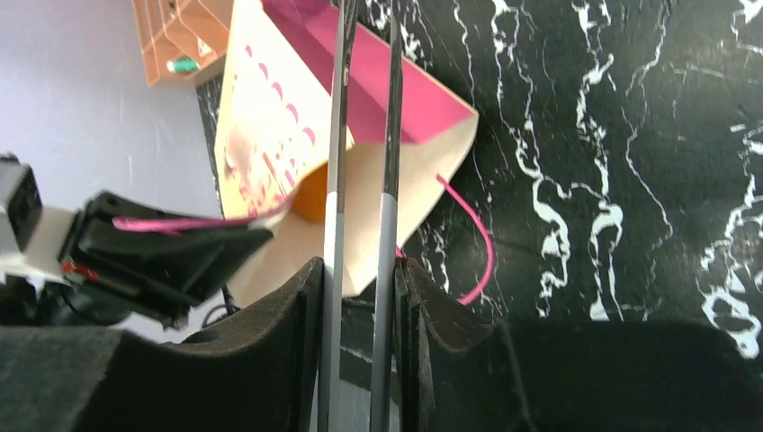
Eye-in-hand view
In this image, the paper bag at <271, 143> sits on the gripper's left.
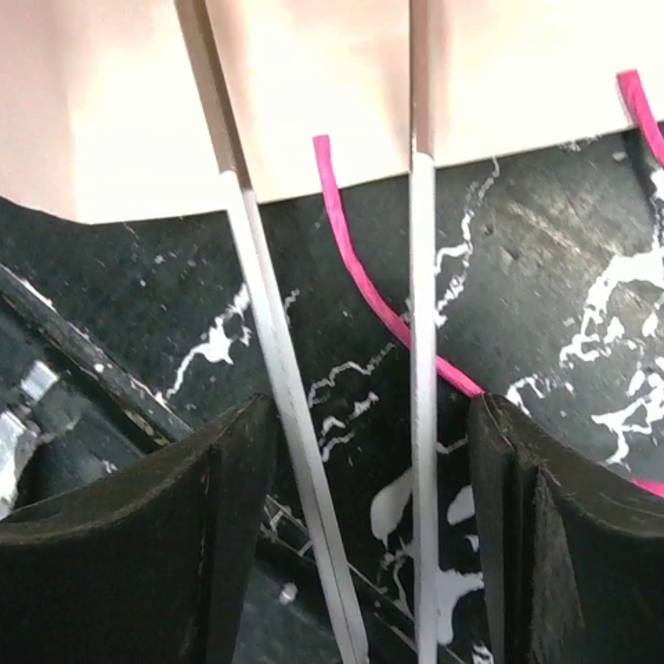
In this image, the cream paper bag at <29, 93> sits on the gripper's left.
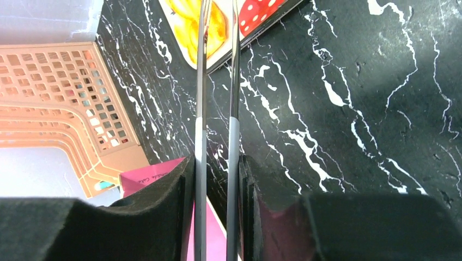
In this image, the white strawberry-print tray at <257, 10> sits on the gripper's right.
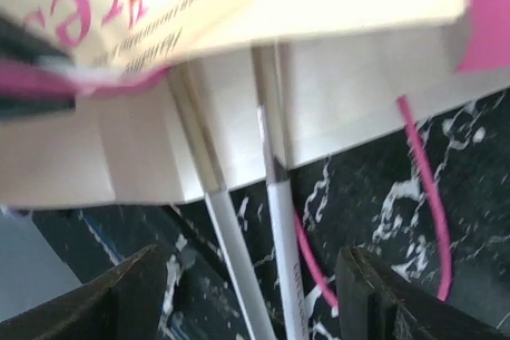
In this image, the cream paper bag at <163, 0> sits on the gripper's left.
